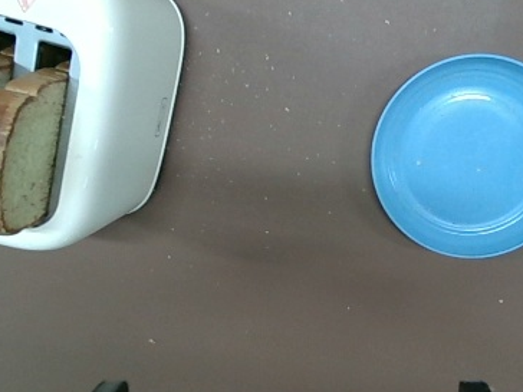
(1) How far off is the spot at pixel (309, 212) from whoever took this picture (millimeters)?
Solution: 569 mm
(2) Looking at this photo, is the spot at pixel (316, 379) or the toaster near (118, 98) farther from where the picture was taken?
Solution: the spot at pixel (316, 379)
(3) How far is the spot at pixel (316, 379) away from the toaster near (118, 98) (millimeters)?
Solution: 369 mm
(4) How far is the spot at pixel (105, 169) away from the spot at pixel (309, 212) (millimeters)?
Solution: 213 mm
